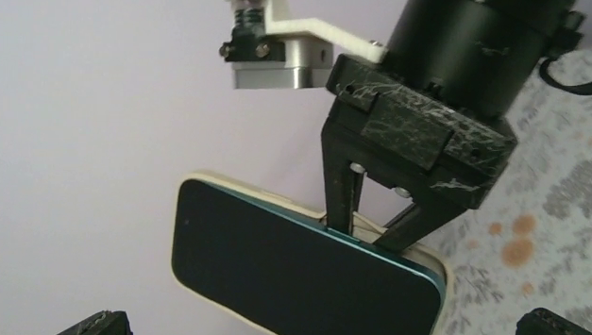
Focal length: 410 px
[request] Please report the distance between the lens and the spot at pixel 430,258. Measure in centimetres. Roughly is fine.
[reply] The camera is 19 centimetres from the spot at pixel 430,258.
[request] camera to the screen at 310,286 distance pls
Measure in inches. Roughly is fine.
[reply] 8 inches or so.
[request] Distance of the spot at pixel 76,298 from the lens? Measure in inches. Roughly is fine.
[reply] It's roughly 17 inches from the lens.
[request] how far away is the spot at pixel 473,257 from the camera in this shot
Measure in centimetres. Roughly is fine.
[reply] I'd estimate 52 centimetres.
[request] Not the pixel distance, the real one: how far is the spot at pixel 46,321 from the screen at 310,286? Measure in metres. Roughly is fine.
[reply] Estimated: 0.37 metres.
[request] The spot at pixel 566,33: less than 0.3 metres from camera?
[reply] Yep
